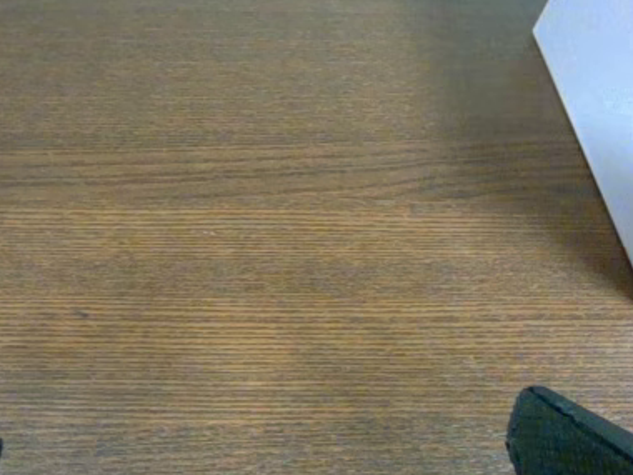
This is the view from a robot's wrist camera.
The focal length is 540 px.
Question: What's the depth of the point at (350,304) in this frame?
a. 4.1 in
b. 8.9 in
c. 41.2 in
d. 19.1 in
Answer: b

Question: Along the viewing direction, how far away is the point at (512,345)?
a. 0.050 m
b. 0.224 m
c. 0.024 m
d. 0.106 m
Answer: b

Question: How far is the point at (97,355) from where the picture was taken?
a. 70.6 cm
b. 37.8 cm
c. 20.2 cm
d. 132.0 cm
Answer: c

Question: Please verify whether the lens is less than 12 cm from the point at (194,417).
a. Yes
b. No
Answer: b

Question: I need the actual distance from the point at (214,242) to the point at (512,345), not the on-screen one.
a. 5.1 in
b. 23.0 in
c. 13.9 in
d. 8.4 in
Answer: a

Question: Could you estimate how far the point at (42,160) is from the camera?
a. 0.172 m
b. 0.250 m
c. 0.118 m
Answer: b

